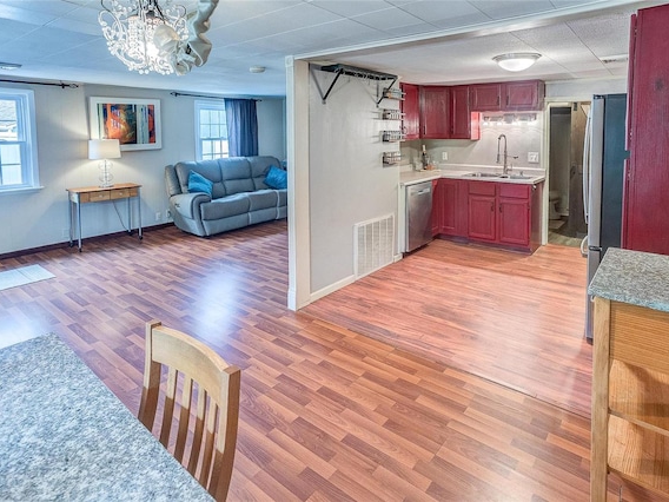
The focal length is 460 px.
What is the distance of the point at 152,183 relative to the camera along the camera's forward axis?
7.19 m

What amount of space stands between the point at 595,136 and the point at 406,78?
274 centimetres

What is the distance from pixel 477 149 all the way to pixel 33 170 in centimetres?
584

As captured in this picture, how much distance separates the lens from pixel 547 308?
3852mm

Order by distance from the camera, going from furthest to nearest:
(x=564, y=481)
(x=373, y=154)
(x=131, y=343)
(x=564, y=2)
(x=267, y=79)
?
(x=267, y=79)
(x=373, y=154)
(x=131, y=343)
(x=564, y=2)
(x=564, y=481)

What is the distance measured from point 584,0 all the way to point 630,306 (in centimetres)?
170

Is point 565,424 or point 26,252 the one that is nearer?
point 565,424

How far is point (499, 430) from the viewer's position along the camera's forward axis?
7.52ft

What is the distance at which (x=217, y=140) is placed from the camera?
8.21 m

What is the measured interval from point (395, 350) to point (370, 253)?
1.80 meters

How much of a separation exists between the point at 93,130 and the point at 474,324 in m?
5.62

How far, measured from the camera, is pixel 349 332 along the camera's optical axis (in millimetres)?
3508

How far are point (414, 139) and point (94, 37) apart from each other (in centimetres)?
401

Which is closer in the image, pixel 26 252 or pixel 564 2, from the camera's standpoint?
pixel 564 2

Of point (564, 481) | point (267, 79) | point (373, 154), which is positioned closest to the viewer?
point (564, 481)

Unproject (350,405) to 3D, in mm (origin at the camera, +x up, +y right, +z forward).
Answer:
(-852, 89, 2551)

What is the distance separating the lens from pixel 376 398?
8.56 ft

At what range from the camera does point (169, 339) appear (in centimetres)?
128

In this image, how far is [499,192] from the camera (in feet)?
18.5

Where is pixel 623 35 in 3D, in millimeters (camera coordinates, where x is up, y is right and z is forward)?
(1471, 1979, 3102)

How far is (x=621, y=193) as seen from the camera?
117 inches

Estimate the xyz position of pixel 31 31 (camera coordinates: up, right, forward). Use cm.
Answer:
(142, -196, 308)
